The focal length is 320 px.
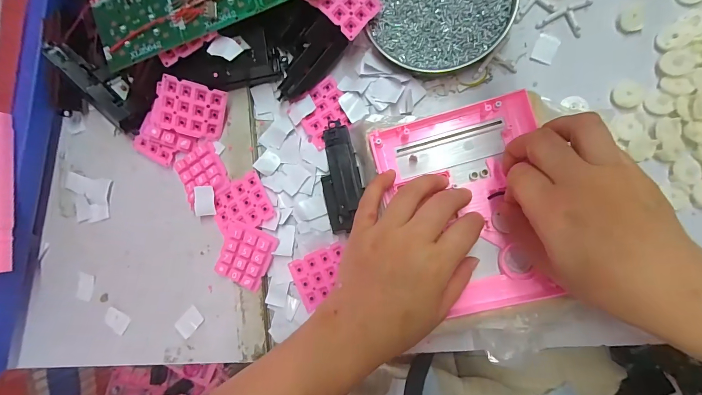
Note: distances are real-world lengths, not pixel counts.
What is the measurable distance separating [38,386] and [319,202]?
108.2 centimetres

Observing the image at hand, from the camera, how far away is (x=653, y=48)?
28.2 cm

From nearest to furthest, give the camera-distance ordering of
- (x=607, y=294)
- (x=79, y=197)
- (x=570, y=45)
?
(x=607, y=294) < (x=570, y=45) < (x=79, y=197)

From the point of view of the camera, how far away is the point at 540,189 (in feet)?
0.675

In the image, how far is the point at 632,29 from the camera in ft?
0.936

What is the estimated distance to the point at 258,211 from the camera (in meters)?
0.313

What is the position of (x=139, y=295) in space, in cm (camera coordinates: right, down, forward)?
(-22.6, 10.4, 34.4)

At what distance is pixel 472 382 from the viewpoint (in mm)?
342

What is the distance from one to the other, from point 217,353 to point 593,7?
48.3 cm

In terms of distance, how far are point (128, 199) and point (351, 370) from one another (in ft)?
0.999

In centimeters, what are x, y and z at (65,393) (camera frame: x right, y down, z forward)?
(-81.6, 56.1, 92.0)

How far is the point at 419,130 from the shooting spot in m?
0.281

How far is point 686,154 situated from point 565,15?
158mm

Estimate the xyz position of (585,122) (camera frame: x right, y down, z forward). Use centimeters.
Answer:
(14.7, -4.7, 20.2)

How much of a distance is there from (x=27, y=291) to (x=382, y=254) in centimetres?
41.4

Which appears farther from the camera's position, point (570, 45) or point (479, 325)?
point (570, 45)

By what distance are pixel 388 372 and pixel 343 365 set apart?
7.49 inches

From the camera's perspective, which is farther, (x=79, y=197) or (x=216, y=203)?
(x=79, y=197)

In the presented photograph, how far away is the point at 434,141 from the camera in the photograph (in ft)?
0.935

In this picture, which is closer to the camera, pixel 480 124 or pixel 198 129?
pixel 480 124

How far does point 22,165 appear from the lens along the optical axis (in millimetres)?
339

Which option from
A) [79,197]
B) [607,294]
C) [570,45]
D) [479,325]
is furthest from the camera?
[79,197]

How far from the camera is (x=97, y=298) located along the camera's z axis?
35.0cm
